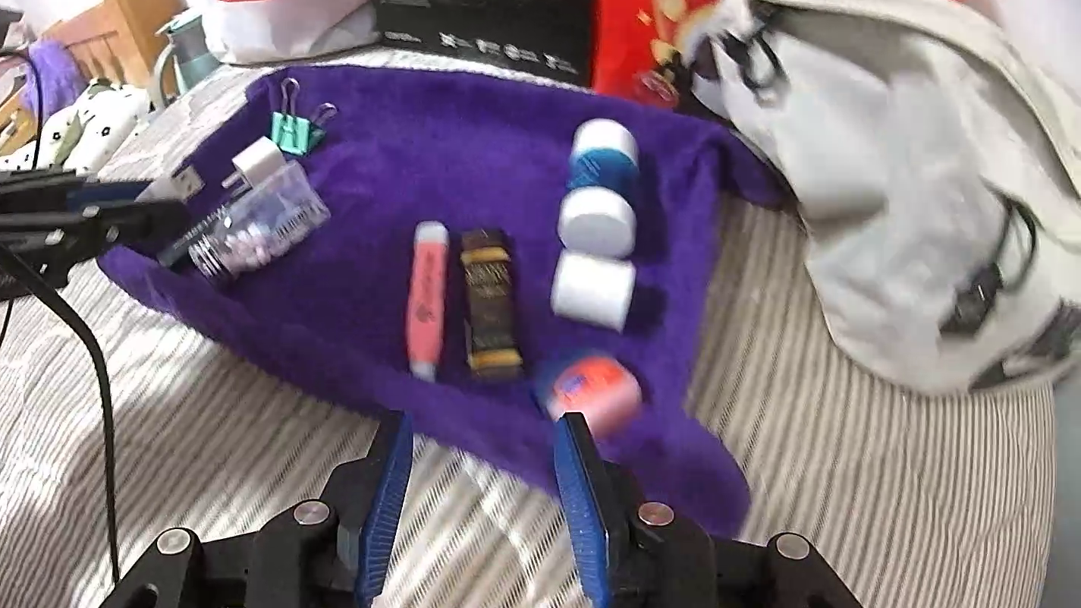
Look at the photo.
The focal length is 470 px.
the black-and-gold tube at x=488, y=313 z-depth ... 20.8 centimetres
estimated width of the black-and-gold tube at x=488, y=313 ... 2.3 centimetres
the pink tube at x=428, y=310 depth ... 20.9 centimetres
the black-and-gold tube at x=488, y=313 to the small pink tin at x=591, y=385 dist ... 6.2 centimetres
